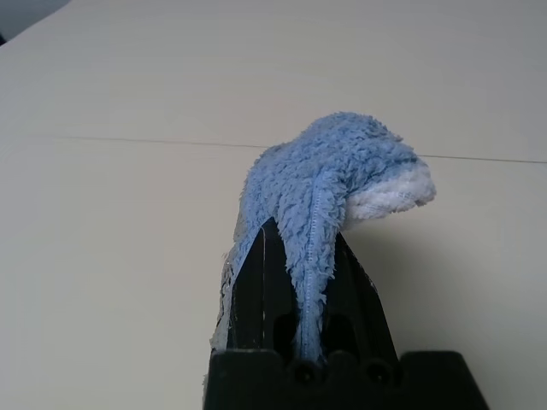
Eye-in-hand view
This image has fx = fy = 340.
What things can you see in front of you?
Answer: I can see a fluffy blue and white cloth, the black fingers of my gripper, and a pale flat surface with a thin seam across it.
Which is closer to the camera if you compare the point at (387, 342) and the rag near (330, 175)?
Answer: the point at (387, 342)
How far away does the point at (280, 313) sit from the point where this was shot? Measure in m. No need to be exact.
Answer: 0.08 m
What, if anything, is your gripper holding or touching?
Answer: My gripper is holding a fluffy blue and white cloth between its black fingers.
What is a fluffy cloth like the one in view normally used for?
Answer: It is normally used for wiping or drying surfaces.
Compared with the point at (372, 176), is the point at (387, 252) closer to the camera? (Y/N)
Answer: N
